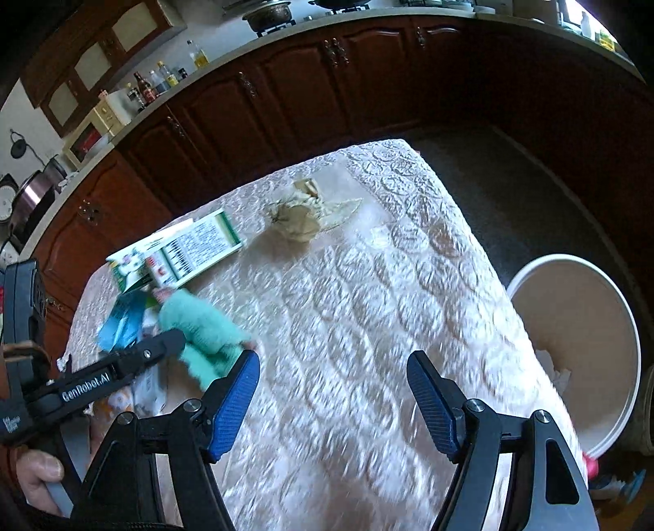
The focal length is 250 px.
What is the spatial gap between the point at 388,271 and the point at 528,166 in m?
1.310

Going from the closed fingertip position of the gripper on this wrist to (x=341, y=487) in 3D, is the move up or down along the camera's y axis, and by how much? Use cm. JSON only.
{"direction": "down", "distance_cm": 7.6}

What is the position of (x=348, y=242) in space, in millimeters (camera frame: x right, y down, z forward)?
(17, -43, 225)

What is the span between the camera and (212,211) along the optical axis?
34.6cm

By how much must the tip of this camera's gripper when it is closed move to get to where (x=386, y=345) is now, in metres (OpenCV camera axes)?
(0.038, 0.001, 0.036)

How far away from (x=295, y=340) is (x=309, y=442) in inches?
3.12

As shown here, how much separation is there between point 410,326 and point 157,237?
275 millimetres

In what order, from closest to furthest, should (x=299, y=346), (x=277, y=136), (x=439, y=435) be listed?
(x=439, y=435) < (x=299, y=346) < (x=277, y=136)

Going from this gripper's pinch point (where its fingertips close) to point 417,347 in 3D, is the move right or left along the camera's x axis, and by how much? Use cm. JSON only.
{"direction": "right", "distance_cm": 5.6}

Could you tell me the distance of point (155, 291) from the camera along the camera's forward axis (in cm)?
20.8

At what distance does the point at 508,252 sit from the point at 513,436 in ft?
2.889

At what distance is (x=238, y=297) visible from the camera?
0.237 meters

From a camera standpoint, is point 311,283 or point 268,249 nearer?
point 311,283

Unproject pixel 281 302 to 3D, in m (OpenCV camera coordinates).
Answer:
(-0.041, 0.011, 0.216)

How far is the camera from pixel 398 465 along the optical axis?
10.8 centimetres

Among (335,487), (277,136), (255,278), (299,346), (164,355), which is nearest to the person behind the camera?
(335,487)

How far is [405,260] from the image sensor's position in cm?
19.6

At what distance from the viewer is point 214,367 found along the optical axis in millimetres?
177

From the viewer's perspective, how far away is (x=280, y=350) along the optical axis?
192 mm

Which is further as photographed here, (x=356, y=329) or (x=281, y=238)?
(x=281, y=238)

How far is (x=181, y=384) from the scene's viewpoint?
20.0cm

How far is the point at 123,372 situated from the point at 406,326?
7.09 inches

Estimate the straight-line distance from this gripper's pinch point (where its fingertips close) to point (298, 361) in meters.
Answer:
0.061

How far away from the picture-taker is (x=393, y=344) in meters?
0.163

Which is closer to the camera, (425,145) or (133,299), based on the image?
(133,299)

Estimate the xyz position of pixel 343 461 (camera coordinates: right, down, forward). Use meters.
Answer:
(0.009, 0.102, 0.126)

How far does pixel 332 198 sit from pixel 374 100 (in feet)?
3.588
